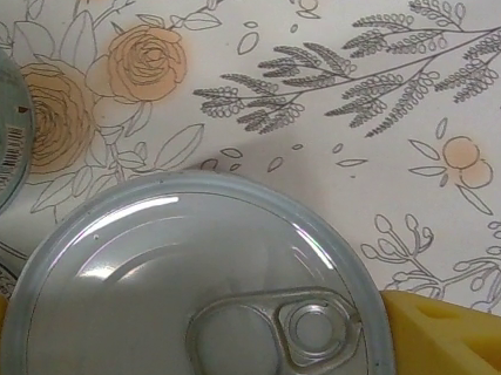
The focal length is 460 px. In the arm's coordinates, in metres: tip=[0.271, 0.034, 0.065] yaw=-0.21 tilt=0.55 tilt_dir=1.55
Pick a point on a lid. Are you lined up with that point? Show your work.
Lid: pixel (190, 297)
Going straight down, the gripper lands at: (191, 318)
Offset right in the image: about 0.001 m
Offset up in the image: about 0.005 m
Image right, in the arm's axes = (cos(yaw), sin(yaw)) = (cos(-0.21), sin(-0.21)) = (0.978, -0.208)
Image up, in the arm's axes = (-sin(yaw), cos(yaw)) = (0.208, 0.978)
Move = offset right * image right + offset up * image up = 0.001 * (0.978, -0.208) + 0.005 * (0.208, 0.978) = (0.002, 0.005) m
Target = tip + move = (0.271, 0.034) + (0.002, 0.005) = (0.273, 0.039) m
Distance to move = sqrt(0.002^2 + 0.005^2) = 0.005 m
Lined up (within 0.02 m)? 0.005 < 0.02, so yes
